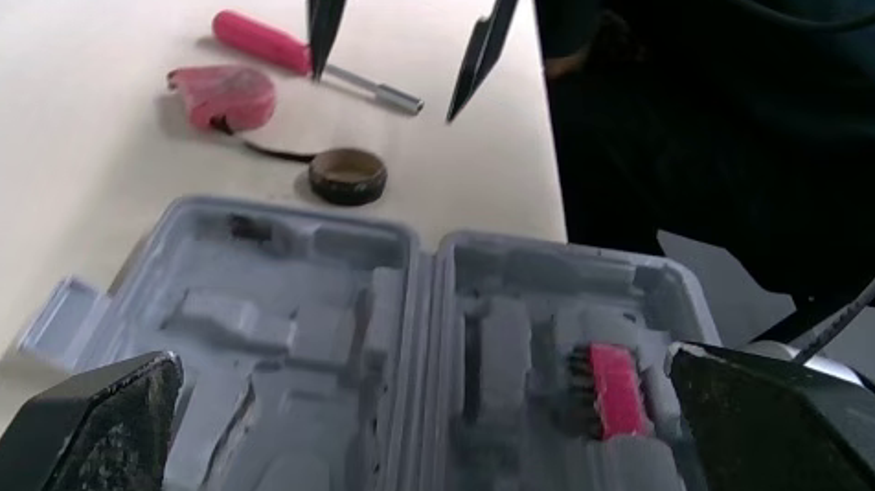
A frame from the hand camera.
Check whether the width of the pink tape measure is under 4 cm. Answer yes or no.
no
